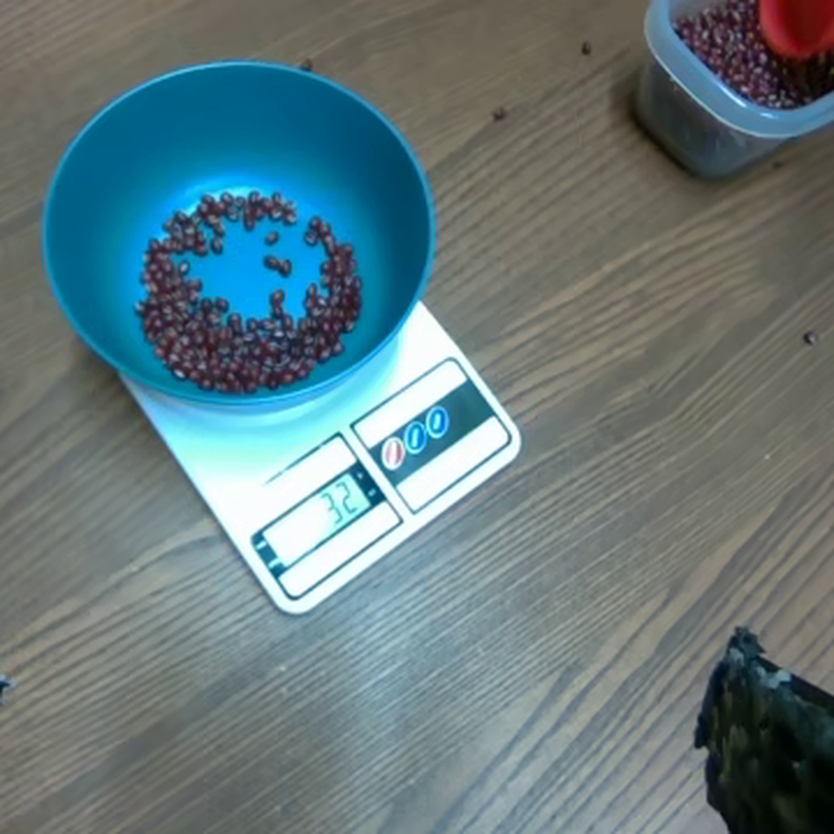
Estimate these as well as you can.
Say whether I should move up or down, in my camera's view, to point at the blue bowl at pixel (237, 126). up
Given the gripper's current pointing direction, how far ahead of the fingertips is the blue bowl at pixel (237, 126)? 325 millimeters
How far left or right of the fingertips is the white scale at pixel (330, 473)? 12 millimeters to the left
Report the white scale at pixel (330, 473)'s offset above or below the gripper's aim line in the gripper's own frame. 117 millimeters down
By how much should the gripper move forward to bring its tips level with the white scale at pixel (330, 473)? 254 millimeters
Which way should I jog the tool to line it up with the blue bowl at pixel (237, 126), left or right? left
